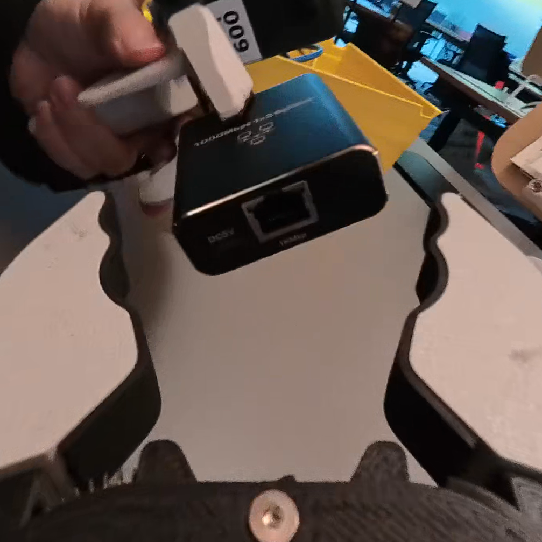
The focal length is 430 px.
Does the switch at <276, 169> appear deeper in the image than the yellow bin at <360, 90>?
=> No.
Of pixel <357, 262> and pixel <483, 485>, which sits deeper in the scene?
=> pixel <357, 262>
Estimate depth: pixel <88, 287>. In cm, please.
=> 8.9
Less than 20 centimeters between the lens and pixel <468, 244>?
=> Yes.
Which is more close to camera, pixel <76, 197> or pixel <457, 77>?
=> pixel <76, 197>
Give me the range from the camera to pixel <254, 96>. In cm, please.
=> 14.0
How much is the distance from the yellow bin at <360, 90> to pixel <483, 485>? In cm, please.
=> 39.6
